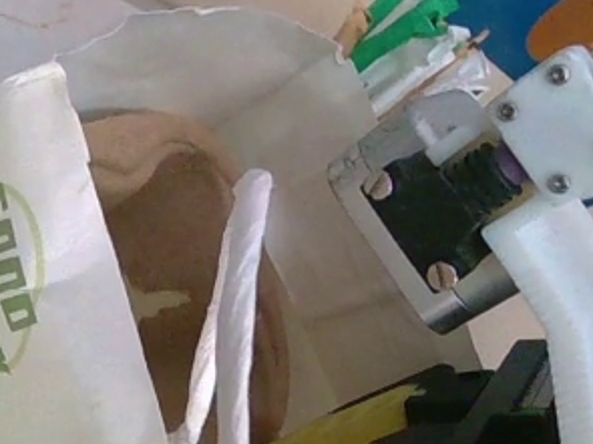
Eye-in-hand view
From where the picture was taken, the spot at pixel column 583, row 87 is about 12.4 cm away.
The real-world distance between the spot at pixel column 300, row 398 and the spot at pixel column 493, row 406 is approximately 7.8 cm.
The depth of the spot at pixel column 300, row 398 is 23.1 cm.
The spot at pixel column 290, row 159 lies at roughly 20.9 cm from the camera.
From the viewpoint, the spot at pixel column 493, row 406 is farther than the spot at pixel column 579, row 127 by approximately 3.9 cm.
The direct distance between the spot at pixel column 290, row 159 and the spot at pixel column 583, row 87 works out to 9.6 cm.
